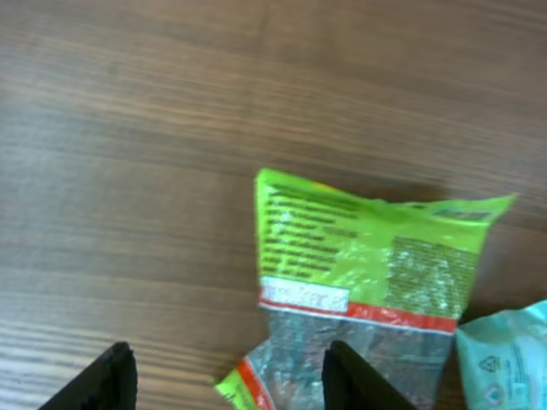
<question>Please say distance from gripper finger tip until the green snack packet at <370, 260>. Answer in a sentence.</question>
<answer>It's 13.6 centimeters.</answer>
